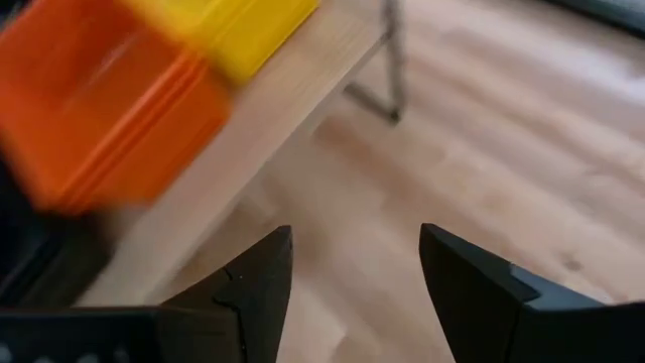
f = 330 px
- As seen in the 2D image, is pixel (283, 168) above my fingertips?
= yes
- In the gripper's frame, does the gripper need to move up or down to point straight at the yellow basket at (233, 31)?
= up
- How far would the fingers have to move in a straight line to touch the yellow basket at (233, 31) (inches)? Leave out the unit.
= 6.4
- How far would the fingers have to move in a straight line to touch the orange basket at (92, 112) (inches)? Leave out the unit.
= 10.7
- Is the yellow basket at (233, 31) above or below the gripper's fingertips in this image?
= above
